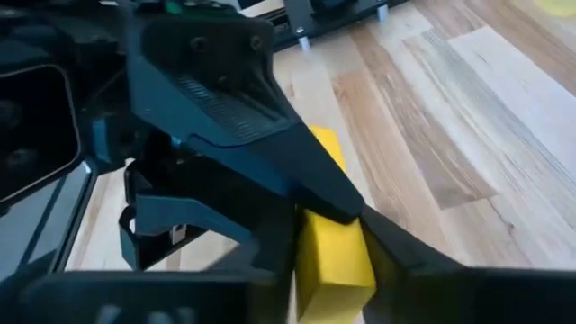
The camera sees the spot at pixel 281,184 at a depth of 3 inches.
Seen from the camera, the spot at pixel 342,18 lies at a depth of 14 inches.
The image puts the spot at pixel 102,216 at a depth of 13 inches.
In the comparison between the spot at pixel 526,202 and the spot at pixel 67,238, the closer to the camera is the spot at pixel 526,202.
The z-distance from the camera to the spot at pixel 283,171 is 3 inches.
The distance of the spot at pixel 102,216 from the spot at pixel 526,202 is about 15 inches.
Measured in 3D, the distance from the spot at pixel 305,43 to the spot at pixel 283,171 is 13 inches.
